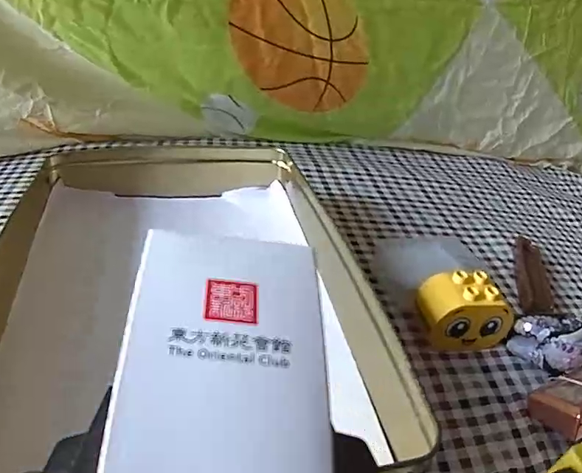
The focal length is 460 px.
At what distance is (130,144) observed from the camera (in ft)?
1.562

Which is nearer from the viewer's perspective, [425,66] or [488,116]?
[425,66]

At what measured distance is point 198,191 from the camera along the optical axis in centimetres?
38.4

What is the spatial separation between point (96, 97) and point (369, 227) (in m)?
0.309

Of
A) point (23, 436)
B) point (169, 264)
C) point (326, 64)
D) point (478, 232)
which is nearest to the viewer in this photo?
point (169, 264)

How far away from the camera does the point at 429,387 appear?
0.238 meters

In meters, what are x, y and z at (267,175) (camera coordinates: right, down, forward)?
(-0.019, -0.052, 0.382)

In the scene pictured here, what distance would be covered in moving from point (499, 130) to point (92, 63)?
0.512 metres

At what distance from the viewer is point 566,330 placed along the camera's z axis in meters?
0.246

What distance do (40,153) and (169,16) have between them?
0.209 metres

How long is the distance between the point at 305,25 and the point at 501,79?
0.906ft

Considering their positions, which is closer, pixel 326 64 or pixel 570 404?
pixel 570 404

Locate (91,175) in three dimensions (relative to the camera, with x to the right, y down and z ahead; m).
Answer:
(-0.166, -0.055, 0.351)

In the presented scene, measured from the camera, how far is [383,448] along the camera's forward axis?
0.190m

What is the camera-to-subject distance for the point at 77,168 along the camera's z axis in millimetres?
345

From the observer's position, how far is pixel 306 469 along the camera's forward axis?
6.8cm

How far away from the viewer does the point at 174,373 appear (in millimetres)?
76

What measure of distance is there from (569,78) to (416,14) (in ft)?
0.948

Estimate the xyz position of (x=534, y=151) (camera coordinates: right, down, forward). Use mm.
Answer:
(369, -133, 600)

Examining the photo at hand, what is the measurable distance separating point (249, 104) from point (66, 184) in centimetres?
21.6

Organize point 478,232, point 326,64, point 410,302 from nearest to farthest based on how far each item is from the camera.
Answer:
point 410,302
point 478,232
point 326,64

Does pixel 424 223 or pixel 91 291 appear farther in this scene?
pixel 424 223

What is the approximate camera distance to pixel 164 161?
37.1 centimetres
